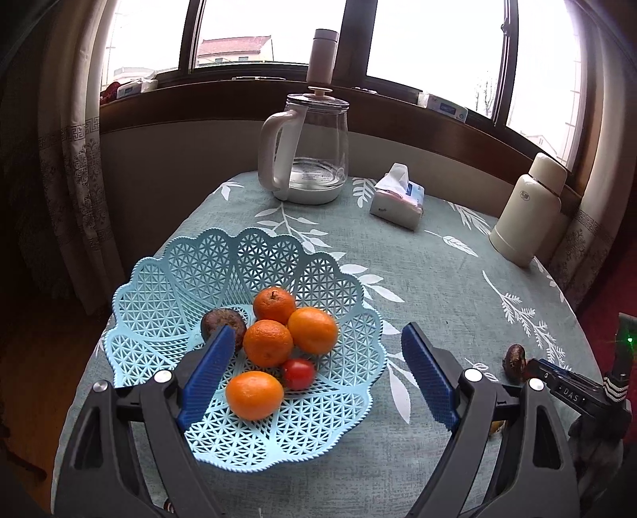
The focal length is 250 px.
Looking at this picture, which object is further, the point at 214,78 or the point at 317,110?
the point at 214,78

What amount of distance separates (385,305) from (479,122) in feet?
2.524

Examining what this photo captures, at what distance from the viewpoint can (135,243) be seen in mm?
793

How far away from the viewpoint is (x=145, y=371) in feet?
0.441

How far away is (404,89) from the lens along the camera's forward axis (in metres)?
0.580

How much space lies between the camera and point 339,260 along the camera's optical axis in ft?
1.045

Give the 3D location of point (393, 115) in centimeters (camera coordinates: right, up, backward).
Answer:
(19.8, 37.2, -52.5)

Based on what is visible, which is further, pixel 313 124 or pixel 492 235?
pixel 492 235

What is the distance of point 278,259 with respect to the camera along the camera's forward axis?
0.828 ft

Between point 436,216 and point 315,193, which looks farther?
point 436,216

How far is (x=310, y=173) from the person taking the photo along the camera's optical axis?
1.395 feet

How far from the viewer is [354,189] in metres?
0.506

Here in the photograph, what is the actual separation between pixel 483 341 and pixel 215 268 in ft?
1.073

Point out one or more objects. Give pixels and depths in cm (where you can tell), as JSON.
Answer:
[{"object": "light blue lattice basket", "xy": [167, 259], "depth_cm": 19.8}, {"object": "tissue pack", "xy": [398, 199], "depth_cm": 40.2}, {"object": "cream thermos", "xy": [530, 211]}, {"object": "glass kettle", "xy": [307, 155]}, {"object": "small red tomato", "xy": [299, 373], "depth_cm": 17.2}, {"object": "dark brown fruit", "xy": [218, 322]}]

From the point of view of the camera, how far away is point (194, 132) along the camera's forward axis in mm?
564

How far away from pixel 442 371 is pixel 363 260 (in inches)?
9.94

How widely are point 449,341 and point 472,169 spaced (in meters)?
0.585

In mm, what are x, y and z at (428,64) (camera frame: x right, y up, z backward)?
(363, 635, -535)
